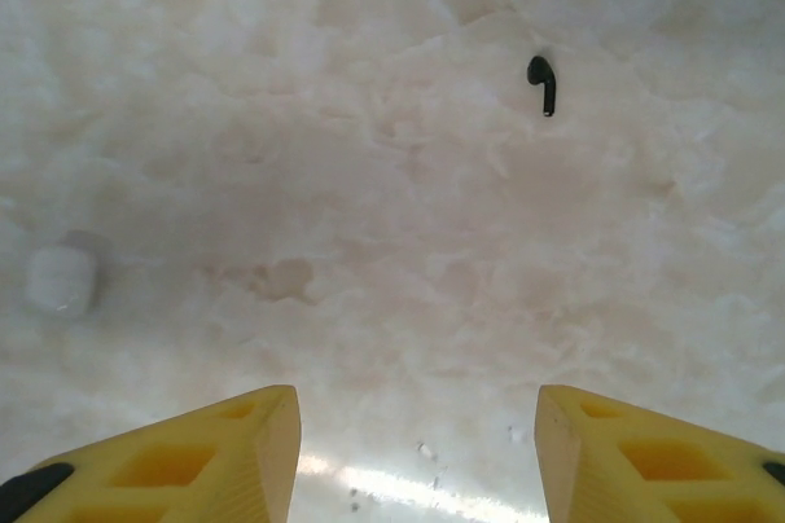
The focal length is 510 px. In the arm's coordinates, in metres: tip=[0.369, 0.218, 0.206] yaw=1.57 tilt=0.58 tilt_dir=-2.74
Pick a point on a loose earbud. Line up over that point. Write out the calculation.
Loose earbud: at (540, 71)
Where the gripper would land: (502, 306)
Error right in the image ≈ 0.024 m
Error up in the image ≈ 0.127 m
Image right, in the arm's axes = (cos(yaw), sin(yaw)) = (cos(1.57), sin(1.57)) = (0.001, 1.000)
Image up, in the arm's axes = (-sin(yaw), cos(yaw)) = (-1.000, 0.001)
Move = error right * image right + error up * image up = 0.024 * (0.001, 1.000) + 0.127 * (-1.000, 0.001) = (-0.127, 0.024) m
New position = tip + move = (0.369, 0.218) + (-0.127, 0.024) = (0.242, 0.242) m
Length of the move = sqrt((-0.127)^2 + 0.024^2) = 0.129 m
Lined up to begin with (within 0.02 m)? 0.129 >= 0.02, so no
